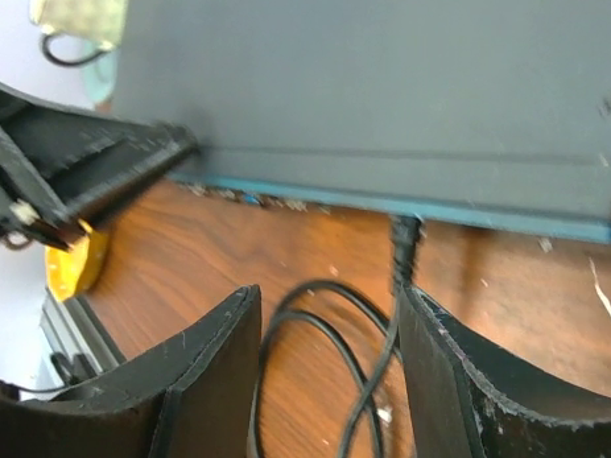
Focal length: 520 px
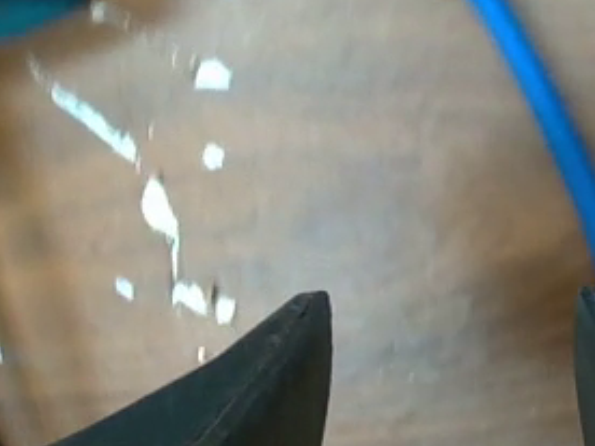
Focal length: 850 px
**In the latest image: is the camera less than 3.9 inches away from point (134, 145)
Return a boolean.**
false

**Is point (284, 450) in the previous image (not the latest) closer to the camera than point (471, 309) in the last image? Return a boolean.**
false

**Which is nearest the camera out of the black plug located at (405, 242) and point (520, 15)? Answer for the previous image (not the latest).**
point (520, 15)

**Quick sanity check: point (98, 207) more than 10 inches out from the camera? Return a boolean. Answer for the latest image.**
false

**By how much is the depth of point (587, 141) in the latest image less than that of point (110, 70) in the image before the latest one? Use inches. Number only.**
16.6

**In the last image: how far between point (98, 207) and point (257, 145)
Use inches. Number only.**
1.8

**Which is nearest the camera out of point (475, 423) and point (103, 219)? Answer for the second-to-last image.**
point (475, 423)

